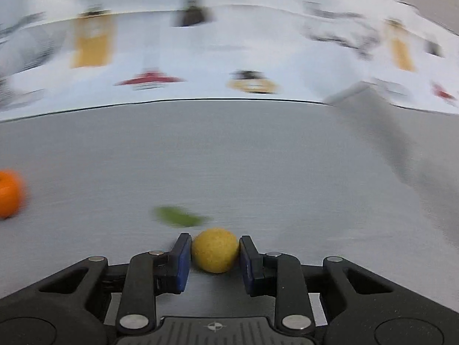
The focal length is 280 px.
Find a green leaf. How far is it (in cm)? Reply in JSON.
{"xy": [178, 218], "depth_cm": 18.6}
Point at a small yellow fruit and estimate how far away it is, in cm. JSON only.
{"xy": [215, 250], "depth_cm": 13.6}
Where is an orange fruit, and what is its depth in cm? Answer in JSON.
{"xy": [3, 194], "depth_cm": 16.6}
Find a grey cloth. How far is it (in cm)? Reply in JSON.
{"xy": [256, 166], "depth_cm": 23.3}
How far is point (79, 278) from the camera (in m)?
0.080
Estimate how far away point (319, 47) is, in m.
0.425
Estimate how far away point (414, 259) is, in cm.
16.1
